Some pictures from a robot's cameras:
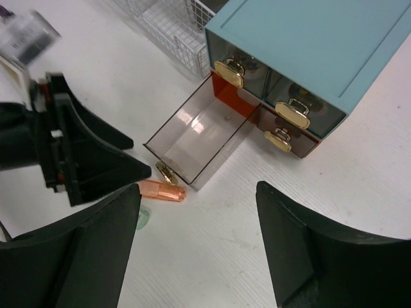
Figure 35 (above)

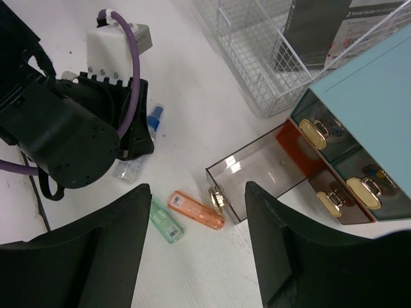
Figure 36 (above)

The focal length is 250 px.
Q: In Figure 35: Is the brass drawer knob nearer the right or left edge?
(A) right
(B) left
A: A
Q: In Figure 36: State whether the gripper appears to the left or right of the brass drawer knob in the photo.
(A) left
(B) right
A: A
